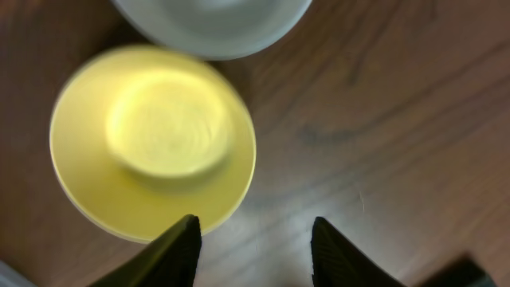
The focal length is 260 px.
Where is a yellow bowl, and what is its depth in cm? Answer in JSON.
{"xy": [153, 135], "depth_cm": 19.3}
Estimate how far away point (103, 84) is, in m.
0.158
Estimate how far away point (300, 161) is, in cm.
20.8
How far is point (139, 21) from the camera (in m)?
0.136
